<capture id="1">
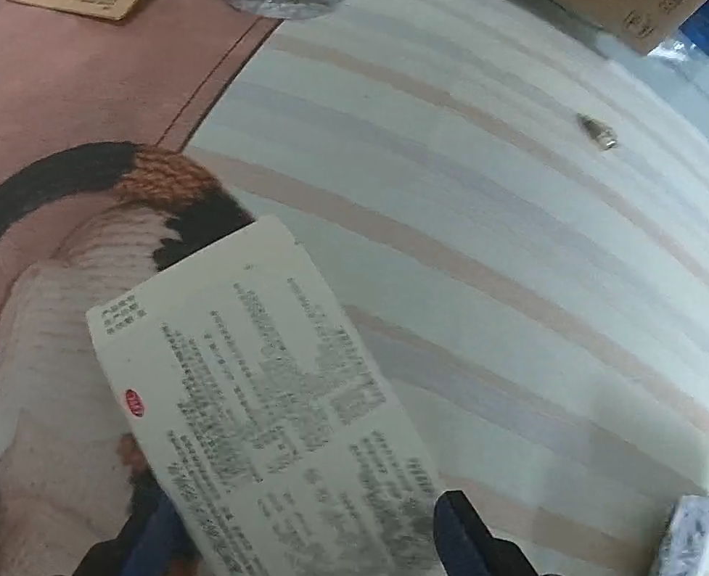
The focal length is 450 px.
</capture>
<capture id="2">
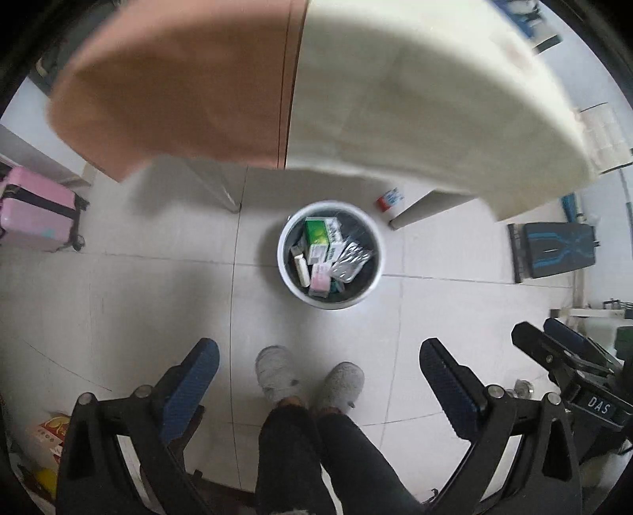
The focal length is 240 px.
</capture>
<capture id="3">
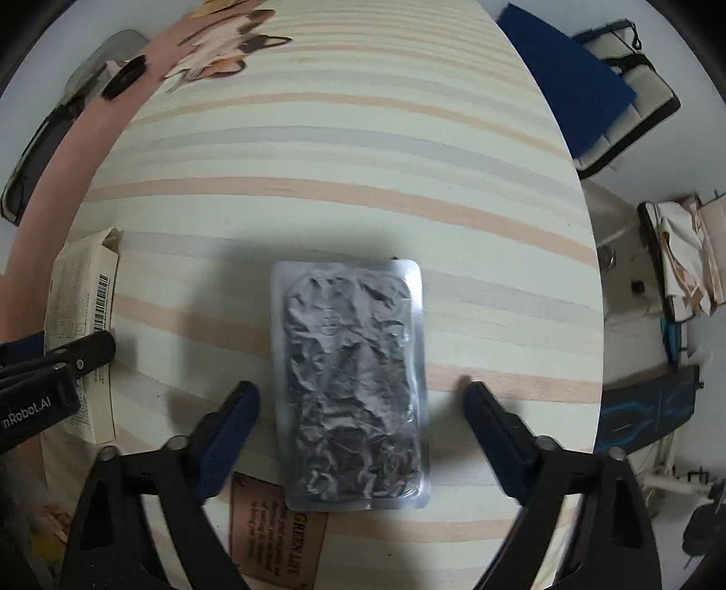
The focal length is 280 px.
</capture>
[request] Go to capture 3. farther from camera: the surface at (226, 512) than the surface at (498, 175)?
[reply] Nope
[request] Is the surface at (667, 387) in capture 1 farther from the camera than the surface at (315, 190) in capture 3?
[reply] Yep
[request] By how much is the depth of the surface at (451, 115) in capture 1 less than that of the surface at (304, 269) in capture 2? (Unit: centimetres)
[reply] 34.8 centimeters
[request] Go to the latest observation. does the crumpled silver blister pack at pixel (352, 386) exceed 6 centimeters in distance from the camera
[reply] Yep
